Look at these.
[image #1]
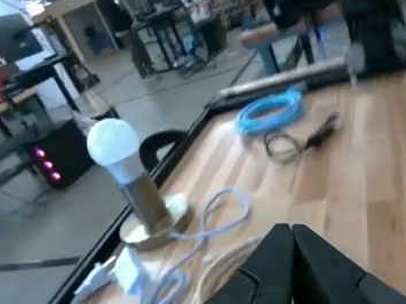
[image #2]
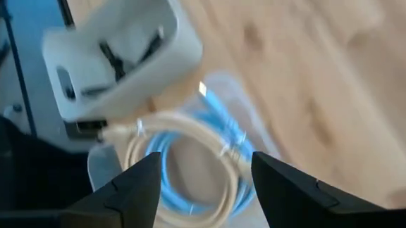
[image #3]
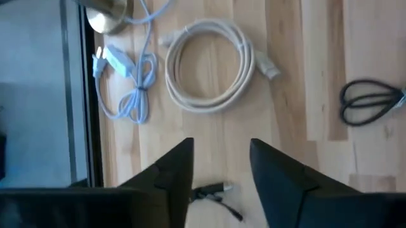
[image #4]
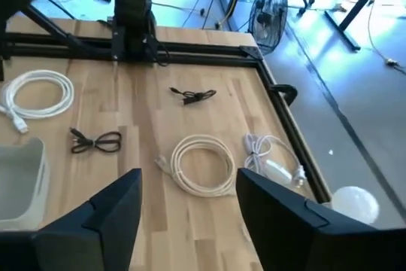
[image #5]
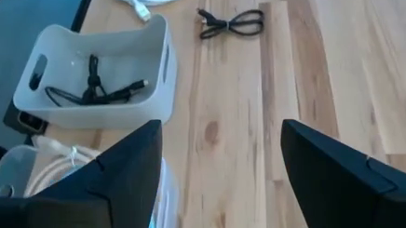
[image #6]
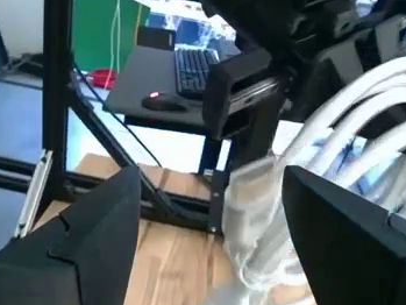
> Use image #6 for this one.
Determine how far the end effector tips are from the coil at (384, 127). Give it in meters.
0.15 meters
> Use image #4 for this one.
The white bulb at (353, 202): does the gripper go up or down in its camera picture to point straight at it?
Down
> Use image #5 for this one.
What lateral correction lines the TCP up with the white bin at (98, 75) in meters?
Left by 0.17 meters
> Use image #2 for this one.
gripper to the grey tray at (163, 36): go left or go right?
Left
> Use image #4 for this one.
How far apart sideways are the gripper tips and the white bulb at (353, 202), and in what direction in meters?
Right by 0.26 meters
